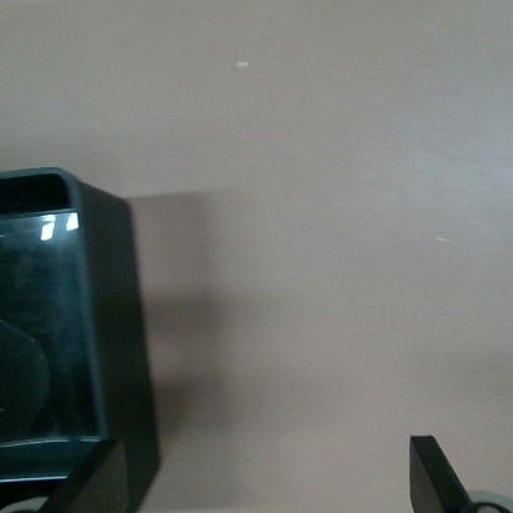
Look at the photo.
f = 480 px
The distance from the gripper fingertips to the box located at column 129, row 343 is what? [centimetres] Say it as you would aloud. Nineteen centimetres.
